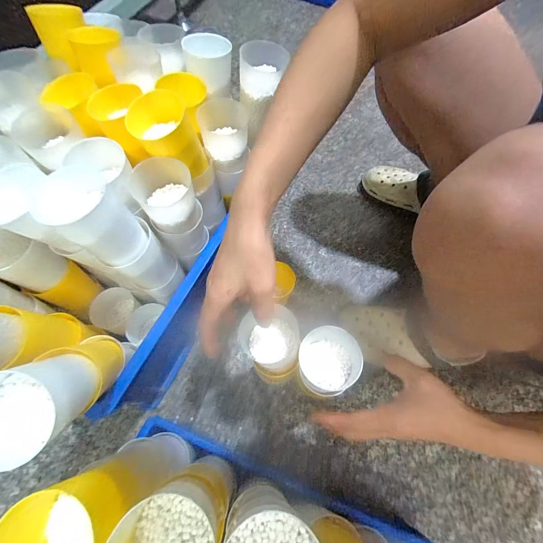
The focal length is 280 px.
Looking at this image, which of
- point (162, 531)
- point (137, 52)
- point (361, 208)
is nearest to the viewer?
point (162, 531)

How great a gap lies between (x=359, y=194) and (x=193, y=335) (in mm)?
487

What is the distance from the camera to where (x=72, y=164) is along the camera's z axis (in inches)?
12.25

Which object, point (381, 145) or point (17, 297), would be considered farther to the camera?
point (381, 145)

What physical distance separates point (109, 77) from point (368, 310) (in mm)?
519

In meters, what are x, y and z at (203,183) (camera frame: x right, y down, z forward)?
(-0.089, -0.114, 0.364)

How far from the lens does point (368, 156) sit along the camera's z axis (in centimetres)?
72.1

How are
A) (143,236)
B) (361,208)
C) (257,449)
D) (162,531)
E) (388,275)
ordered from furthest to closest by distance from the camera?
(361,208) → (388,275) → (257,449) → (143,236) → (162,531)

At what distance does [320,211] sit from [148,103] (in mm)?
422

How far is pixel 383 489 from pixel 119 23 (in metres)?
0.788

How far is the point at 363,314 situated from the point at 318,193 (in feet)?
1.051

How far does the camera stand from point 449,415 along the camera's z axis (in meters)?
0.273

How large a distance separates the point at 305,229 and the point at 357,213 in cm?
12.7

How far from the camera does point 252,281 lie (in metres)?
0.248

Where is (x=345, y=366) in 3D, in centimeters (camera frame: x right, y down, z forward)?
(8.4, 10.7, 31.7)

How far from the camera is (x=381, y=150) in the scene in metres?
0.733

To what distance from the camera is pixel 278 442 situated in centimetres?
44.2

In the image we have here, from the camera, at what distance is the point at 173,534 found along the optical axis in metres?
0.190

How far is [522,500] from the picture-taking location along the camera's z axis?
421 millimetres

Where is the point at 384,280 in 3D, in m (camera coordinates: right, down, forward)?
(0.228, 0.017, 0.566)

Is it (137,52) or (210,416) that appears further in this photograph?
(210,416)

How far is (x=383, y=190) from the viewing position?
2.052 ft
